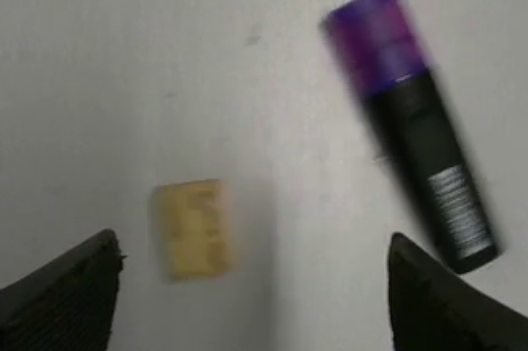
<question>Need depth of the purple highlighter near (369, 28) from the camera. In centimeters, please.</question>
<answer>Approx. 22.0 cm.</answer>
<question>How wide is the purple highlighter near (369, 28), so I know how far to open the claw? In centimeters, please.</question>
<answer>Approx. 2.5 cm.</answer>
<question>Length of the purple highlighter near (369, 28) (longest side)? In centimeters, please.</question>
<answer>Approx. 10.4 cm.</answer>
